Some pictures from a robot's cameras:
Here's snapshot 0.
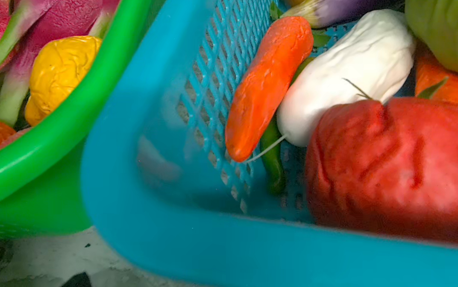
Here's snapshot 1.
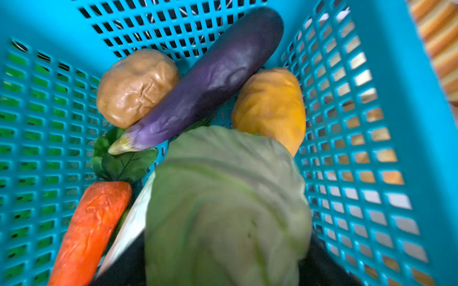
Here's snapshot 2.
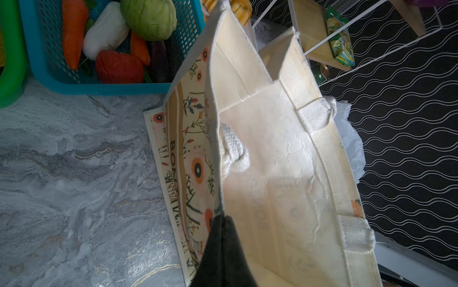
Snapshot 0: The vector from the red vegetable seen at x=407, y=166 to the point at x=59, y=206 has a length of 15.3 cm.
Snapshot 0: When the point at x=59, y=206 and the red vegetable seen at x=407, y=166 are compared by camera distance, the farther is the point at x=59, y=206.
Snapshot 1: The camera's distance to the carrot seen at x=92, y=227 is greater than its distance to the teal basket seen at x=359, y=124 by 2.6 cm.
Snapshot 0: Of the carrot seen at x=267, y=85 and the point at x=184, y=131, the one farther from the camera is the carrot seen at x=267, y=85.
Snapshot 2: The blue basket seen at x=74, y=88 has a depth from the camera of 20.9 cm.
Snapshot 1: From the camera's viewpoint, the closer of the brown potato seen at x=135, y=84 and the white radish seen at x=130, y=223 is the white radish.
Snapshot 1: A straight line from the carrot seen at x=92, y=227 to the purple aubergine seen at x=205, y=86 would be 14.1 cm long.
